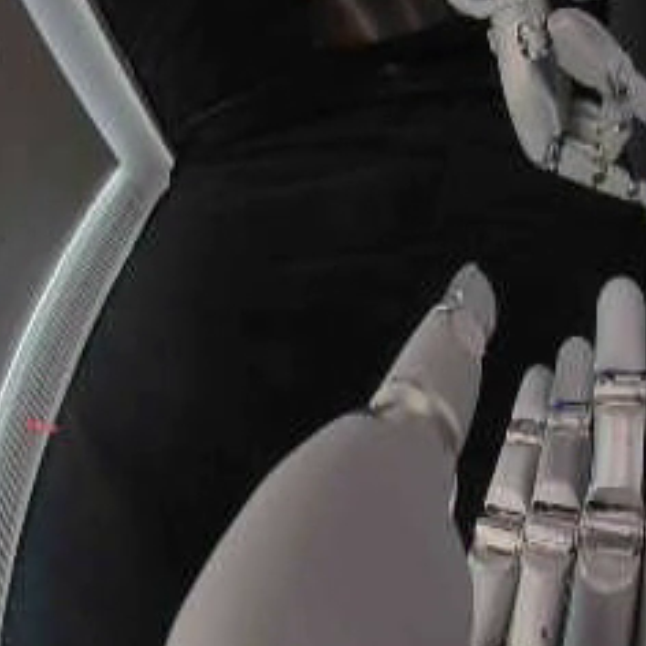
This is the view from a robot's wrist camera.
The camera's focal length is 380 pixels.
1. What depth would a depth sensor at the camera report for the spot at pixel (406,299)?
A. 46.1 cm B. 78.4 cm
B
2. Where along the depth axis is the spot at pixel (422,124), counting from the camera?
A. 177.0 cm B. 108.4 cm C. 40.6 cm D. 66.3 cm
B
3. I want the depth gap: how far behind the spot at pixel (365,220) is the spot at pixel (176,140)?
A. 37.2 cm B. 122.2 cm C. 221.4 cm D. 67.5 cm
D
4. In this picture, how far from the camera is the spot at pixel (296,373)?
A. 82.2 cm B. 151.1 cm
A
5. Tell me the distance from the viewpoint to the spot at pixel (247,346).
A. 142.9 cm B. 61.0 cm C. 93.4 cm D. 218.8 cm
C
